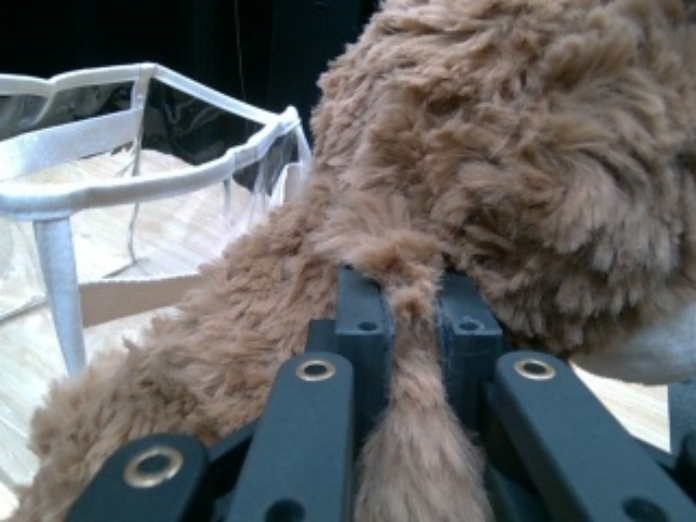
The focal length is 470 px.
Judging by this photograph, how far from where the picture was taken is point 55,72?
126.8cm

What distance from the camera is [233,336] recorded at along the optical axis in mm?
100

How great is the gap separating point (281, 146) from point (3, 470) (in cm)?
25.4

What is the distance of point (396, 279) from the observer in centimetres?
9.0

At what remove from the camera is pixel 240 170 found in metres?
0.25

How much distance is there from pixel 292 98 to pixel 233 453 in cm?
175.2

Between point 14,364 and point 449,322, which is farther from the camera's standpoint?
point 14,364

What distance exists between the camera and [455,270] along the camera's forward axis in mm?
94

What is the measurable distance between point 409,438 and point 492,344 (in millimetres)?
20

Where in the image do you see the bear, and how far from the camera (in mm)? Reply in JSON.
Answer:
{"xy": [553, 164], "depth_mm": 84}

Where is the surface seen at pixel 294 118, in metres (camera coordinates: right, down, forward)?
(-0.033, -0.088, 0.294)

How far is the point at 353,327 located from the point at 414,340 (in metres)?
0.01

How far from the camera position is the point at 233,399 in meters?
0.09

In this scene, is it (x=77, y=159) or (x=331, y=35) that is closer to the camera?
(x=77, y=159)

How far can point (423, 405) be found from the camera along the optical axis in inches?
2.95

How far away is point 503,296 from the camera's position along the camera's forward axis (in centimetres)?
9.3

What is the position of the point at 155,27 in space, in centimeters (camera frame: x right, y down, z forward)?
(-57.2, -69.7, 141.5)

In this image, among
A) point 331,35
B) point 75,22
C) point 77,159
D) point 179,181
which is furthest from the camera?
point 331,35
